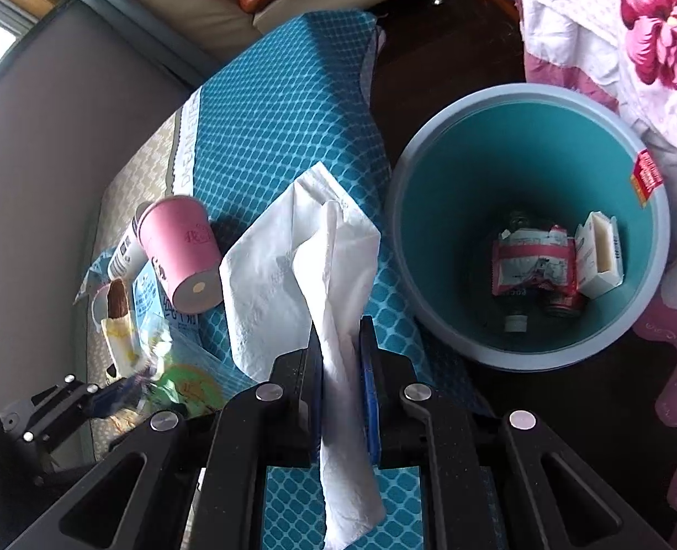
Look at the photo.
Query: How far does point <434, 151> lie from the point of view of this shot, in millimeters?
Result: 284 mm
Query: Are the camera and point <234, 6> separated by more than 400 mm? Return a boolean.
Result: True
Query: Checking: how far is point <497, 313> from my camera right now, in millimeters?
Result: 397 mm
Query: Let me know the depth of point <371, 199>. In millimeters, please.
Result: 229 mm
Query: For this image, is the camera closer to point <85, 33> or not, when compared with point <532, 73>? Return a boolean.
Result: False
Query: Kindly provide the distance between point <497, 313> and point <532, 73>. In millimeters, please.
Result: 348 mm
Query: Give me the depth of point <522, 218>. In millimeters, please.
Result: 390 mm
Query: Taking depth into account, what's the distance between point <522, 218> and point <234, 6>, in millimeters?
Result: 1025 mm
